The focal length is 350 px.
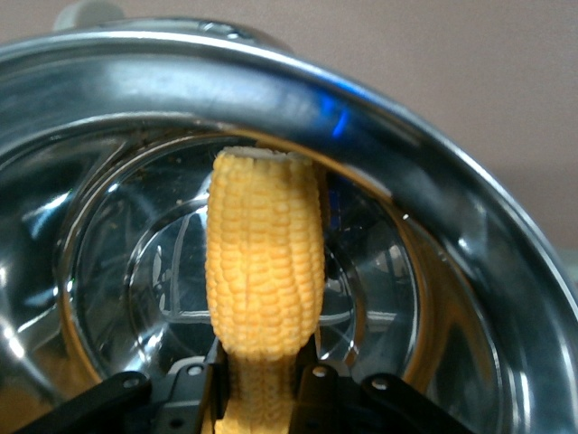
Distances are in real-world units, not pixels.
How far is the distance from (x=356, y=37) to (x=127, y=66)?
14.0cm

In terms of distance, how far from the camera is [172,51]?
0.093 m

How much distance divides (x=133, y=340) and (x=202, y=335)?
0.042 meters

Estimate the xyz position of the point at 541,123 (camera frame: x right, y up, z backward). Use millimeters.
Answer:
(141, 53, -195)

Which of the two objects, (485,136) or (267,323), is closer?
(267,323)

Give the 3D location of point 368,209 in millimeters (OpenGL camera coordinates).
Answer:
(38, 5, -174)

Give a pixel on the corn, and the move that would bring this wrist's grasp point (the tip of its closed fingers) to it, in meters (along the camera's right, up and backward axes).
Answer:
(264, 262), offset (0.002, 0.045, 0.044)

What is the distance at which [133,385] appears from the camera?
0.107m

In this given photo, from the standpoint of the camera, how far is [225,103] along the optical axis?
0.314ft

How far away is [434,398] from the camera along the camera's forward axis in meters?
0.165

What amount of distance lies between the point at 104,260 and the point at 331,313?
0.435ft

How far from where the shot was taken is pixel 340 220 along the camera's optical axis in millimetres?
181

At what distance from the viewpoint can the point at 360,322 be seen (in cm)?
20.1

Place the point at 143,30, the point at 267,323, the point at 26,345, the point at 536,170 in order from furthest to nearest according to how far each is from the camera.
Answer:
the point at 536,170 → the point at 26,345 → the point at 267,323 → the point at 143,30

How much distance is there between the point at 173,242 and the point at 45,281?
6.8 centimetres

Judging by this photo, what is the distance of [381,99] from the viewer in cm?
8.6

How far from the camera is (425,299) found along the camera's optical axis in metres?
0.174

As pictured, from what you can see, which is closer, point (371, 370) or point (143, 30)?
point (143, 30)
